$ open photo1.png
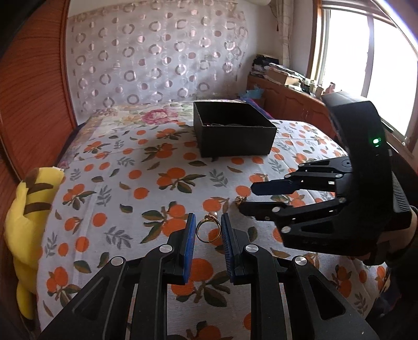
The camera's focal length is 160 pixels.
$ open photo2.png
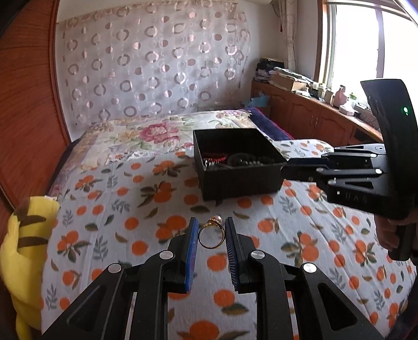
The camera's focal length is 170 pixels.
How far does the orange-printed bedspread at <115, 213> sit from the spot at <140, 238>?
2.5 inches.
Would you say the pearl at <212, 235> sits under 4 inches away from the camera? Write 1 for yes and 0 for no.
0
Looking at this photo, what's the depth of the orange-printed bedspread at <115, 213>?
8.6 inches.
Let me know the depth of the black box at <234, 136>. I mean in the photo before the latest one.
9.5 inches.
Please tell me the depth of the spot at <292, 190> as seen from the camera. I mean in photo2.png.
10.4 inches.
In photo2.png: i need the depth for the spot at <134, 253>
6.7 inches.
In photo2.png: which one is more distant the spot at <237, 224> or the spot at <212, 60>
The spot at <212, 60>.
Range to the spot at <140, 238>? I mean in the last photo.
7.5 inches.
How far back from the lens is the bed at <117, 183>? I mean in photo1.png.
8.1 inches.
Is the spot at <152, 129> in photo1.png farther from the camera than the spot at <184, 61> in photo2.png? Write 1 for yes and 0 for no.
0
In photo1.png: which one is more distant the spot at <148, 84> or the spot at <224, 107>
The spot at <148, 84>.
